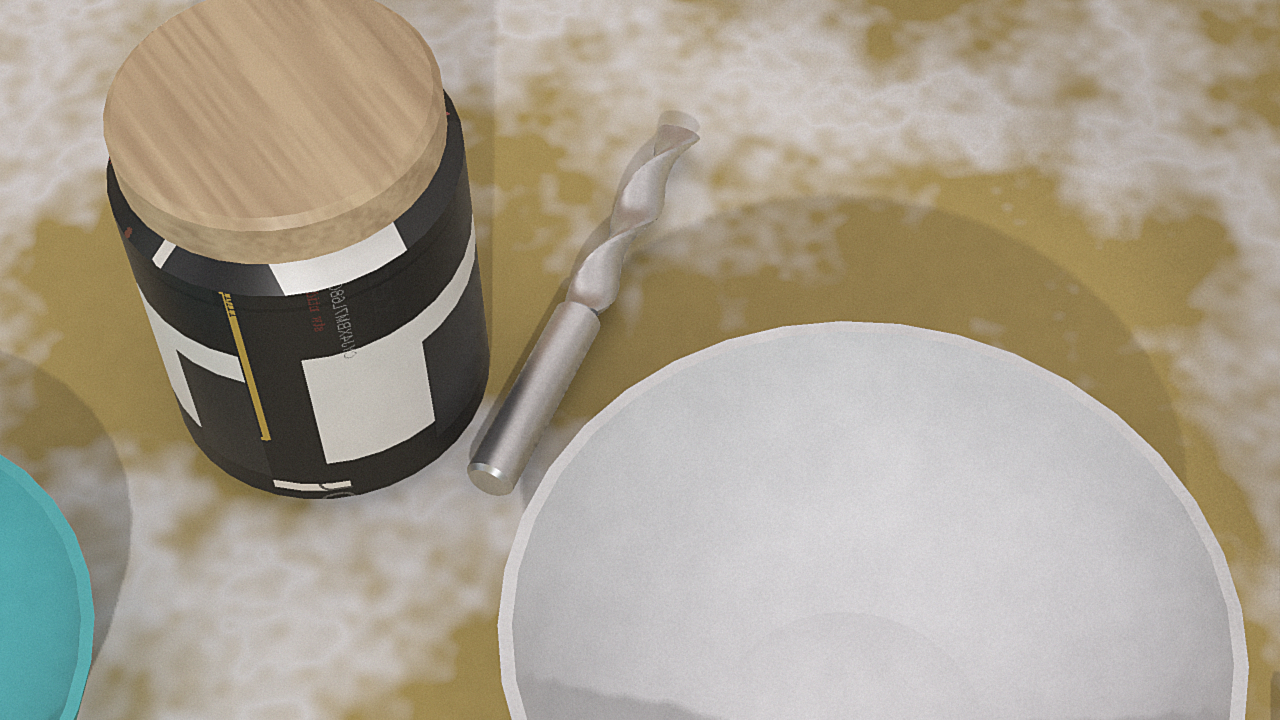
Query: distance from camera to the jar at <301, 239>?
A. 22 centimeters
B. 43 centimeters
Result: B
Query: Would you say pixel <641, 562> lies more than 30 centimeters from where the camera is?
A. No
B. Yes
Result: B
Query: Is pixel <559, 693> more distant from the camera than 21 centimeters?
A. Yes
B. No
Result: A
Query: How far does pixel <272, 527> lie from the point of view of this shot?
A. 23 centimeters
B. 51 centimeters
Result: B
